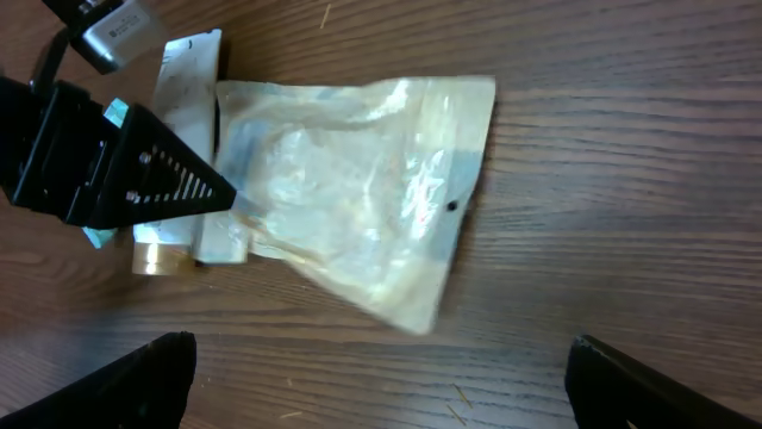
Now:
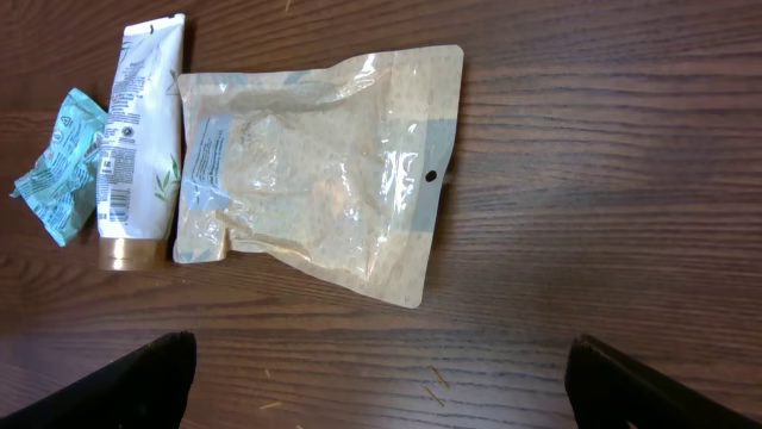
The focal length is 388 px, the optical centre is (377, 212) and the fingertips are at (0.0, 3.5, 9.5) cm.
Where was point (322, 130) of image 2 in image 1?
[350, 149]
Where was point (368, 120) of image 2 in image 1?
[396, 145]
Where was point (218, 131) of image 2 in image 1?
[250, 138]
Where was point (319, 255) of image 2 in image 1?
[336, 270]
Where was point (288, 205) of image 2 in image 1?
[310, 218]
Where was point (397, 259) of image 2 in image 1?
[411, 283]
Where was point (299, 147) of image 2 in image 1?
[326, 163]
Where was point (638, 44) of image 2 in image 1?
[675, 69]
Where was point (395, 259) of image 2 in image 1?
[410, 283]
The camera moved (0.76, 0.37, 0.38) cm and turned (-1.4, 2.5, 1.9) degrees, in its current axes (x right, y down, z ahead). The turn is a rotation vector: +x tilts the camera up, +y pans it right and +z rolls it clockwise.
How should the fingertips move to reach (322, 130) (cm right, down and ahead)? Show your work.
Same point in image 1: (350, 149)
Lens distortion: small, but there's too little parallax to triangulate reliably
Depth by eye ≈ 27.4 cm
Right of the camera = (x - centre x) × depth / focal length = (322 - 377) × 27.4 / 388 = -3.9 cm
Down from the camera = (y - centre y) × depth / focal length = (130 - 212) × 27.4 / 388 = -5.8 cm
From the fingertips = (right, down, depth) - fingertips = (-3.9, -5.8, 27.4) - (0.0, 3.5, 9.5) = (-3.9, -9.3, 17.9) cm
Between the fingers? no
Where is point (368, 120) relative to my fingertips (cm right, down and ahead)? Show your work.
Same point in image 1: (396, 145)
Lens distortion: small, but there's too little parallax to triangulate reliably
Depth by eye ≈ 26.4 cm
Right of the camera = (x - centre x) × depth / focal length = (368 - 377) × 26.4 / 388 = -0.6 cm
Down from the camera = (y - centre y) × depth / focal length = (120 - 212) × 26.4 / 388 = -6.3 cm
From the fingertips = (right, down, depth) - fingertips = (-0.6, -6.3, 26.4) - (0.0, 3.5, 9.5) = (-0.6, -9.8, 16.9) cm
Between the fingers? no
